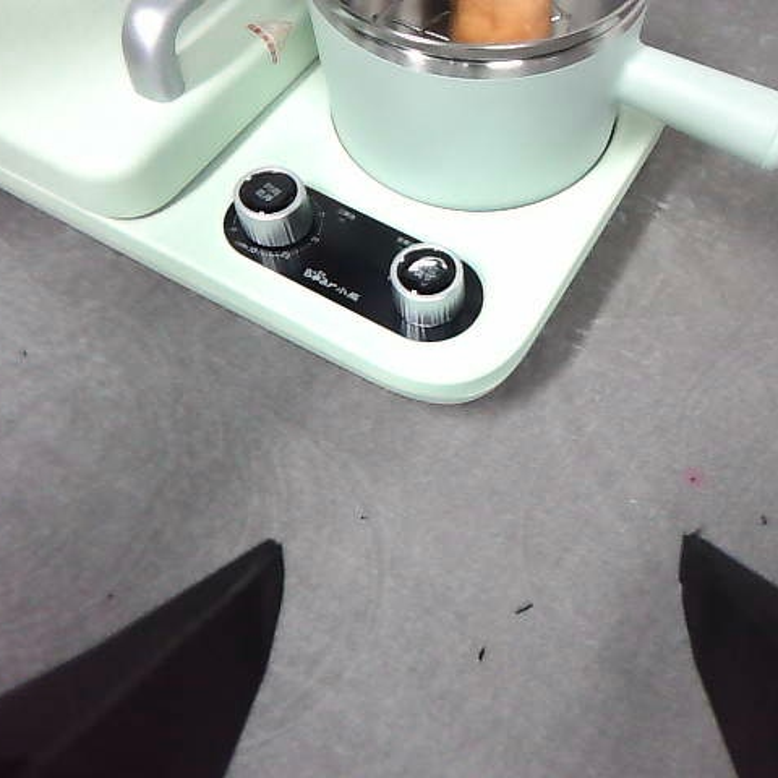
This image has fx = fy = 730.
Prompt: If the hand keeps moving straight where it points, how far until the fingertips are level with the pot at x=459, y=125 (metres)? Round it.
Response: Approximately 0.23 m

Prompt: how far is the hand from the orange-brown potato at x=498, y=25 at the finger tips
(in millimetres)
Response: Approximately 273 mm

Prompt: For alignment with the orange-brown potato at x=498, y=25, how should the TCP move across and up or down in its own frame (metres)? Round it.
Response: 0.01 m right; 0.10 m up

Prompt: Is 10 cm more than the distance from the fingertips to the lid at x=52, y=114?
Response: No

